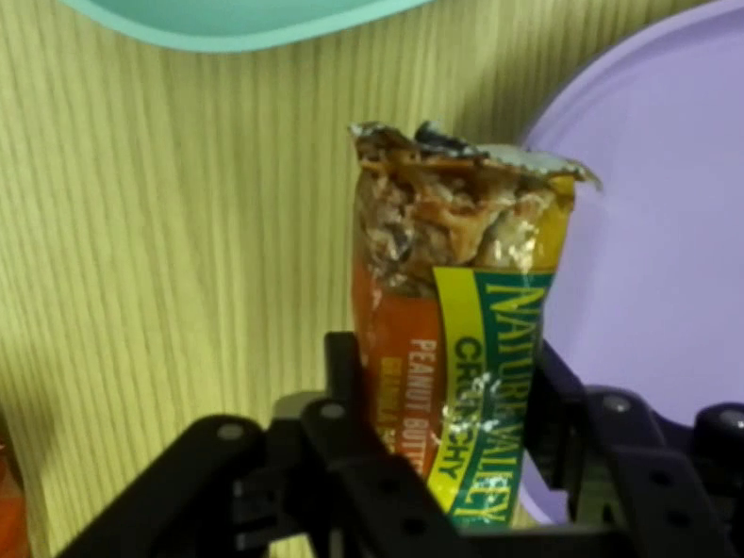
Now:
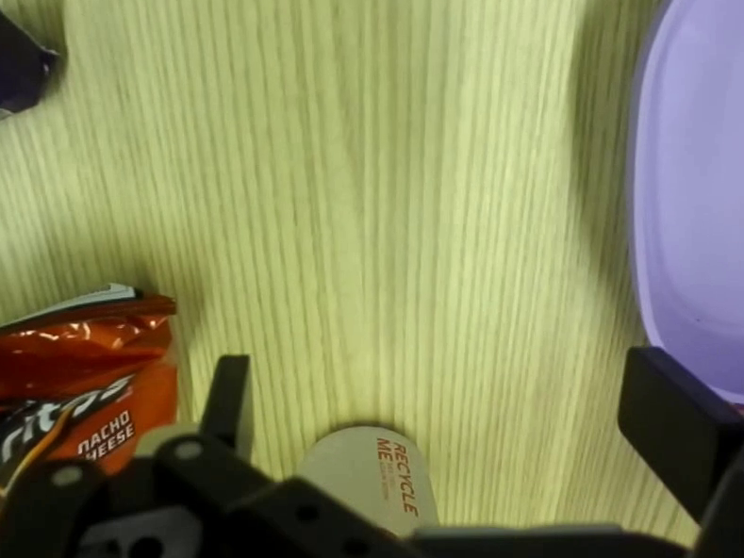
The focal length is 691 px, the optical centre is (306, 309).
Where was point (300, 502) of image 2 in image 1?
on the gripper
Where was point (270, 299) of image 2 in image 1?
[125, 426]
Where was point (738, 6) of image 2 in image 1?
[599, 151]
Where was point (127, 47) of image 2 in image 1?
out of view
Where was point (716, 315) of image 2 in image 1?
hidden
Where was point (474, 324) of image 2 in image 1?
hidden
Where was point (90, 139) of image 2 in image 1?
out of view
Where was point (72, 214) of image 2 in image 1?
out of view
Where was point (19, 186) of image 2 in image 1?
out of view
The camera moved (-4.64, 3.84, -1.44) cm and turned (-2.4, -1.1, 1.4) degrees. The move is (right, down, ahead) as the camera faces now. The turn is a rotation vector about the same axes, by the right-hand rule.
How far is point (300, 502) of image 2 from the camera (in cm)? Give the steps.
Same point in image 1: it moves with the camera, so can't triangulate
Depth ~ 9.5 cm
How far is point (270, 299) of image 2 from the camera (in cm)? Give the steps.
Same point in image 1: (125, 426)
Lens distortion: small
Without the rotation = (125, 426) rotated by (2.4, 1.1, -1.4) degrees = (143, 400)
Shift in x = 143 - 270 = -127 px
Pixels from centre = 143 - 306 = -163 px
Depth = (focal length * move right - pixels from centre * move ahead) / shift = (691 * (-4.64) - (-163) * (-1.44)) / (-127) = (-3206.24 - 234.72) / (-127) = -3440.96 / (-127) = 27.1 cm
